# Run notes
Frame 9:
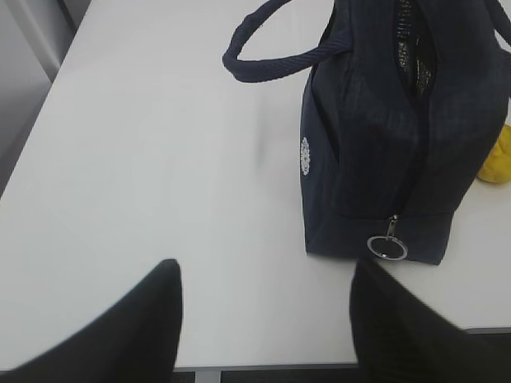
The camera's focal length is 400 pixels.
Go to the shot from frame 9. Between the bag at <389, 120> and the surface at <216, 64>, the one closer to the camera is the bag at <389, 120>.
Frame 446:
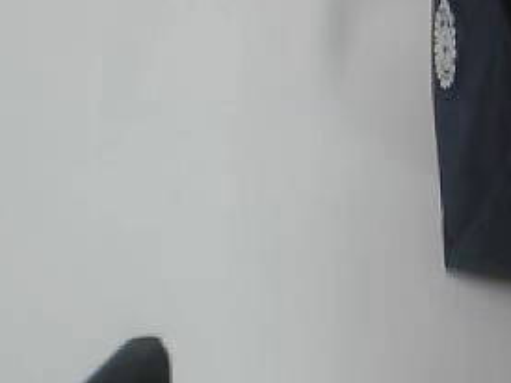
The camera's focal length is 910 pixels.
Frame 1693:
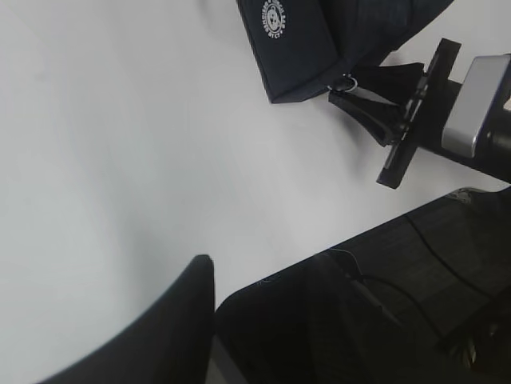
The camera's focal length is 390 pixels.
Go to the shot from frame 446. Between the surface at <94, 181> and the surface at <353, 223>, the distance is 11.2 centimeters.
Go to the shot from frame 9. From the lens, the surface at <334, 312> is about 33.5 centimeters away.
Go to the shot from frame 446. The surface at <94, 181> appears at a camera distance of 39.4 centimeters.
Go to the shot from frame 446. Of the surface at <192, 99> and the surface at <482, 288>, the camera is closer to the surface at <482, 288>.
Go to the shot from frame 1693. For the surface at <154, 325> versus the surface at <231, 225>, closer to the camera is the surface at <154, 325>.
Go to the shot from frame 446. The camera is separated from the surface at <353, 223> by 36.8 centimeters.
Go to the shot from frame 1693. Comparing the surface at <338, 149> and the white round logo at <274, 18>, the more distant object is the surface at <338, 149>.
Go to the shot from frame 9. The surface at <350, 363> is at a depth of 31.2 centimeters.
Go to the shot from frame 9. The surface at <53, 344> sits 33.4 centimeters from the camera.
